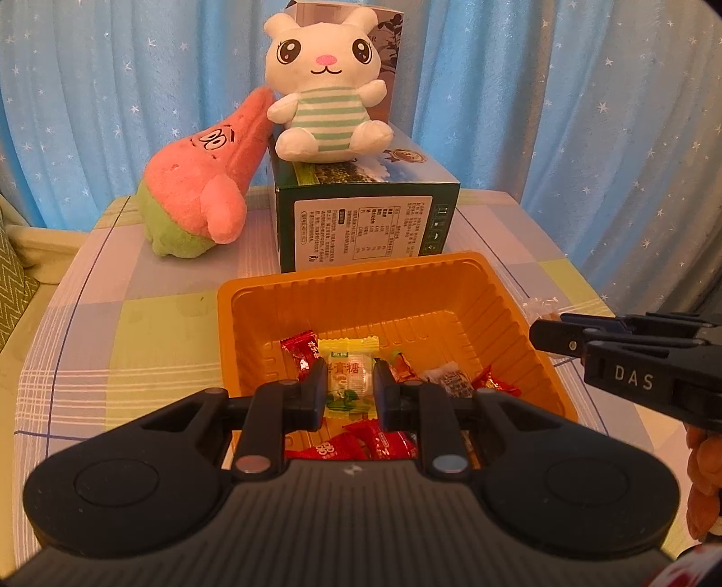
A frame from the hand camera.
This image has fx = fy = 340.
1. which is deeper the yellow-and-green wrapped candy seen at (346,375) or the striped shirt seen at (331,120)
the striped shirt
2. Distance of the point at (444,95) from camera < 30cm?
no
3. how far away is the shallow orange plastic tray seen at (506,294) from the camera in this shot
31.1cm
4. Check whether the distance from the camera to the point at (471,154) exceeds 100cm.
no
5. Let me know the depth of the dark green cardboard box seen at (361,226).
35.4cm
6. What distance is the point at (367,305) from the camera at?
33.1cm
